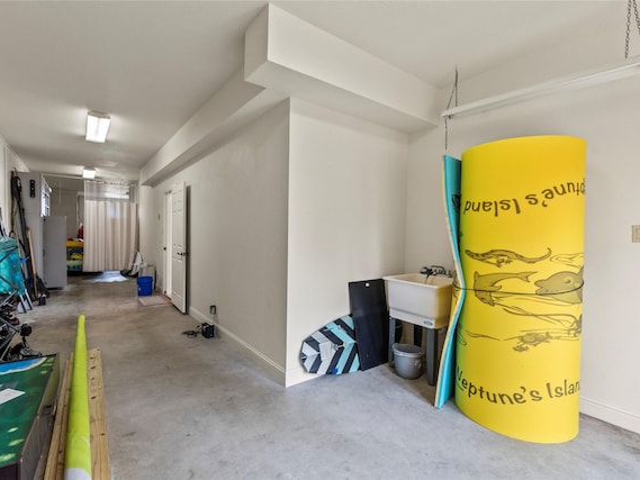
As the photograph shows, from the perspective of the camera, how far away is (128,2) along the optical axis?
218cm

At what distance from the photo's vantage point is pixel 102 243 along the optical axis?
9.30 meters

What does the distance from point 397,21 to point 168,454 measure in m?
3.31

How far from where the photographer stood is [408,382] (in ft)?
9.95

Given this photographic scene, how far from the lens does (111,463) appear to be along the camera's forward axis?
1854mm

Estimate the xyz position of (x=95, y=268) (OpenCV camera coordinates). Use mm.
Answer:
(-6561, 820, 9218)

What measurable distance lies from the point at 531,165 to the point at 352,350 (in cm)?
217

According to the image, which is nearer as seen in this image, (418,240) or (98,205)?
(418,240)

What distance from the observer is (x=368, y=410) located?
252cm

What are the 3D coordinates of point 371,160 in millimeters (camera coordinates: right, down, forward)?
(549, -855, 3490)

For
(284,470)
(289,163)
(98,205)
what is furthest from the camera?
(98,205)

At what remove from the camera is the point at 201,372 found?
3.10m

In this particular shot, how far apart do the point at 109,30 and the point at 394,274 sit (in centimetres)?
346

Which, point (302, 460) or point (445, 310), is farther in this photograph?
point (445, 310)

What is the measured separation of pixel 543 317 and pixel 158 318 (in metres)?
4.89

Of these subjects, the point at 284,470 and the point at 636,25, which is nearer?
the point at 284,470

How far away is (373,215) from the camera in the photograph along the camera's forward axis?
353 centimetres

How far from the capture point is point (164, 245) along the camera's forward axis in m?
6.72

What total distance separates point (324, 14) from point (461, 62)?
4.63ft

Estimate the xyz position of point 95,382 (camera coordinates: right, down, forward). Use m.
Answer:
(-1.98, 1.26, 2.78)

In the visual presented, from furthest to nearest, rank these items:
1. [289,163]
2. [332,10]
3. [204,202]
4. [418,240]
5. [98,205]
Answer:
[98,205] → [204,202] → [418,240] → [289,163] → [332,10]

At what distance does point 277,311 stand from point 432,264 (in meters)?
1.76

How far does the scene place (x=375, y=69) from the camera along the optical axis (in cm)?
289
